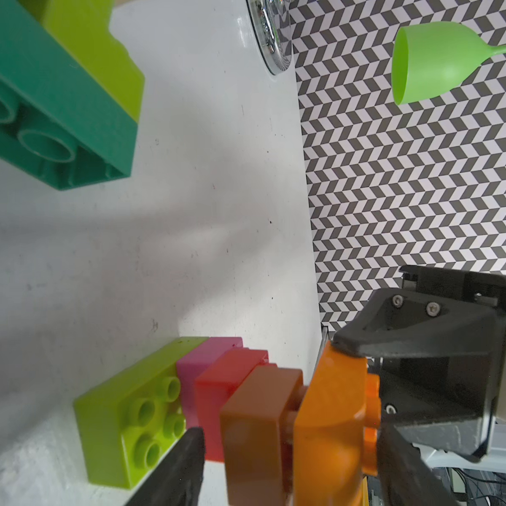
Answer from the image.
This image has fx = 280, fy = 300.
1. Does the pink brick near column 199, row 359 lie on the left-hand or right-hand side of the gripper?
Left
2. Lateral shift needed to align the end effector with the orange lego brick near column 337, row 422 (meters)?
Right 0.017 m
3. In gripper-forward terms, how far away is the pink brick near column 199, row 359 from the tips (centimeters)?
3.5 cm
